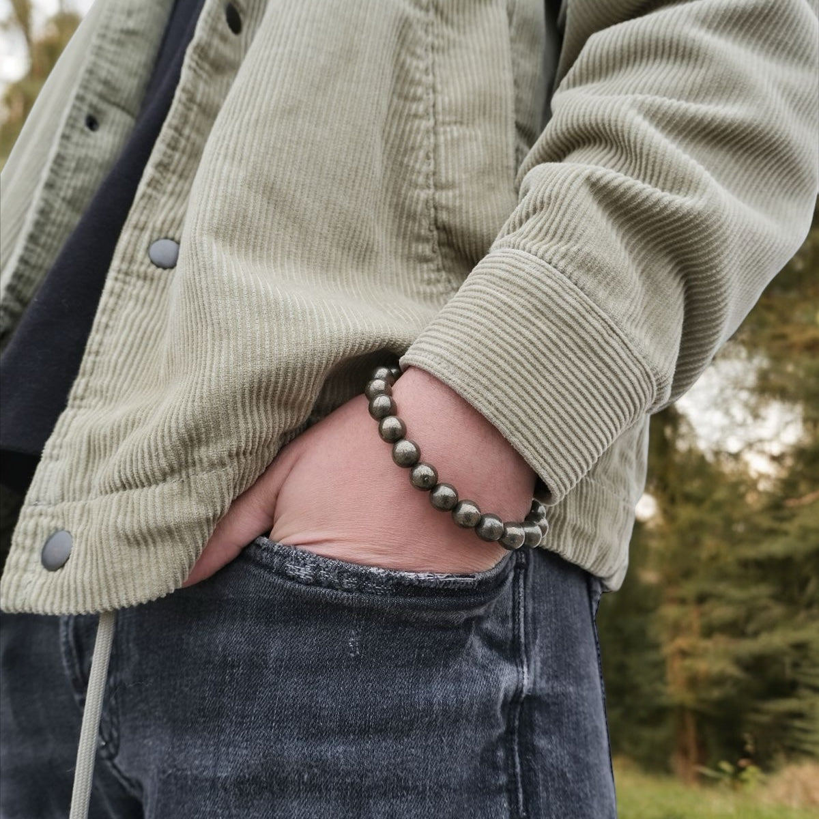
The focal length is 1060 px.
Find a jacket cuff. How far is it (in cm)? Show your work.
Location: (537, 364)
Opposite edges: (461, 287), (613, 439)
Apparent size = sqrt((613 - 461)^2 + (439 - 287)^2) = 215 px
Actual size: about 8.9 cm
Distance from the camera = focal length * actual size / apparent size = 1060 * 8.9 / 215 = 43.9 cm
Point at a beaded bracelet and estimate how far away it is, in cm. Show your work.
Location: (430, 476)
Opposite edges: (364, 392), (534, 546)
Apparent size = sqrt((534 - 364)^2 + (546 - 392)^2) = 229 px
Actual size: about 9.4 cm
Distance from the camera = focal length * actual size / apparent size = 1060 * 9.4 / 229 = 43.5 cm
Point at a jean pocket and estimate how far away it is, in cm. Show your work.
Location: (374, 577)
Opposite edges: (244, 553), (502, 587)
Apparent size = sqrt((502 - 244)^2 + (587 - 553)^2) = 260 px
Actual size: about 10.7 cm
Distance from the camera = focal length * actual size / apparent size = 1060 * 10.7 / 260 = 43.6 cm
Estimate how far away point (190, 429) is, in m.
0.45
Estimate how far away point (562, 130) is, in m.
0.48
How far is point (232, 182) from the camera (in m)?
0.47
